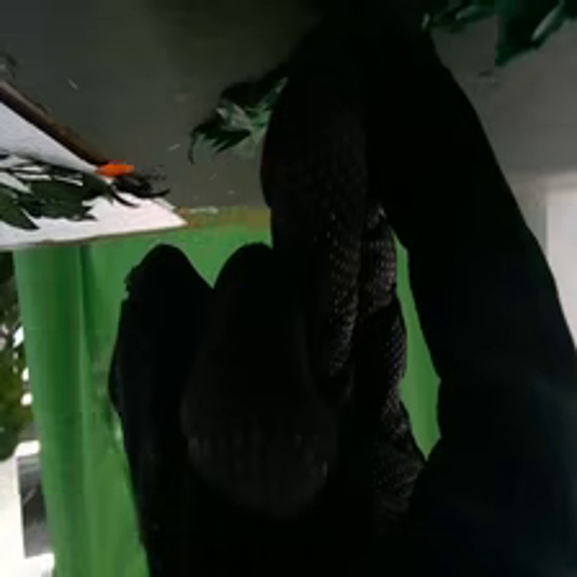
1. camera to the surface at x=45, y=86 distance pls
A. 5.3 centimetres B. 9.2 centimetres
B
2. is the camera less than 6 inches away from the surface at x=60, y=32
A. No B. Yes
B
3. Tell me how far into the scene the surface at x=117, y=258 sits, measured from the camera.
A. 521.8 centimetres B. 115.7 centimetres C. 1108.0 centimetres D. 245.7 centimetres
B
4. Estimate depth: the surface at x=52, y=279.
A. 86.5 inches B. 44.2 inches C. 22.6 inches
B
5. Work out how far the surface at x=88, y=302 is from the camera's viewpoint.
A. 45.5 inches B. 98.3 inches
A
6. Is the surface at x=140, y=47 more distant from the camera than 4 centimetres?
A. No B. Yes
B
